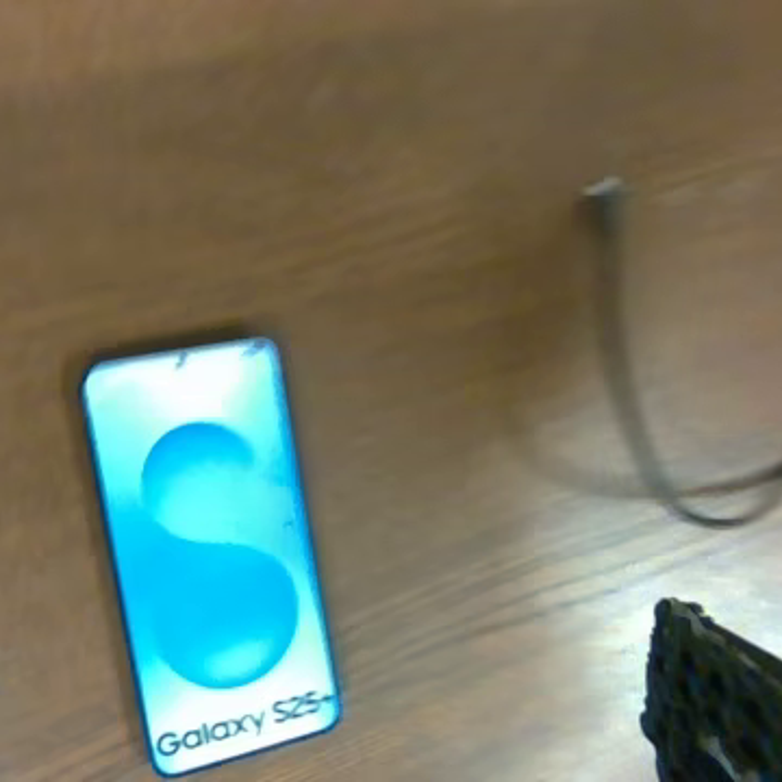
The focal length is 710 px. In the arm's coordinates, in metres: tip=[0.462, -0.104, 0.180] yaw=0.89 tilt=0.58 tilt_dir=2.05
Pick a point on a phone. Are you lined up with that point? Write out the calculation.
Phone: at (198, 474)
Spot straight below the gripper: (201, 508)
Error right in the picture ≈ -0.001 m
Error up in the picture ≈ 0.013 m
Picture right, in the arm's axes = (cos(yaw), sin(yaw)) = (cos(0.89), sin(0.89)) = (0.629, 0.777)
Picture up, in the arm's axes = (-sin(yaw), cos(yaw)) = (-0.777, 0.629)
Move = error right × picture right + error up × picture up = -0.001 × (0.629, 0.777) + 0.013 × (-0.777, 0.629) = (-0.011, 0.007) m
Goal = tip + move = (0.462, -0.104) + (-0.011, 0.007) = (0.451, -0.097) m
Distance to move = √((-0.011)² + 0.007²) = 0.013 m
Lined up (within 0.02 m)? 0.013 < 0.02, so yes
